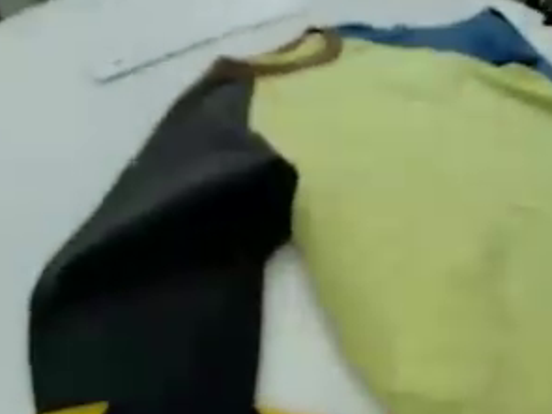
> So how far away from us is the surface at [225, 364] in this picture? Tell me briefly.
The z-distance from the camera to the surface at [225, 364] is 13.8 cm.
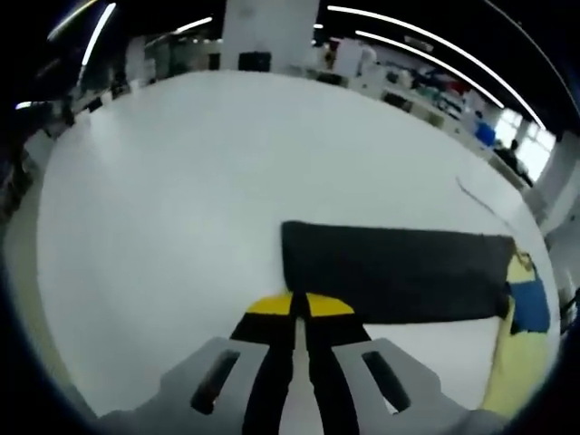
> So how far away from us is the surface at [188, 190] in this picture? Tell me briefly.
The z-distance from the camera to the surface at [188, 190] is 19.3 cm.
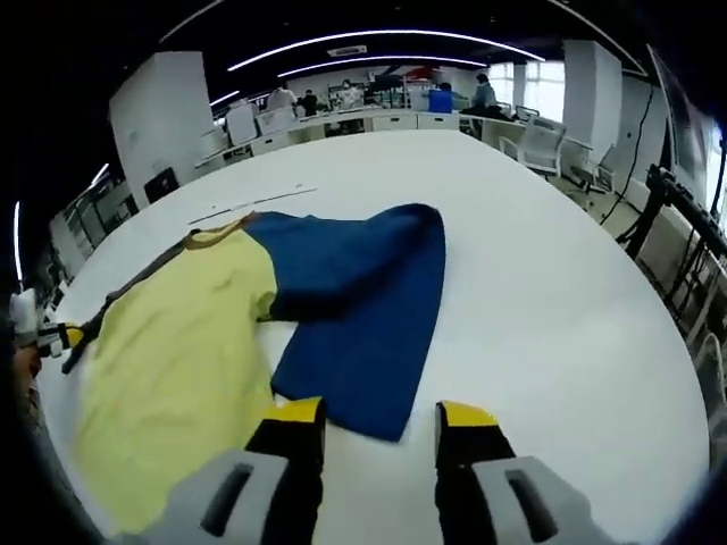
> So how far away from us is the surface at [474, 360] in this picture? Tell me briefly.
The z-distance from the camera to the surface at [474, 360] is 13.7 cm.
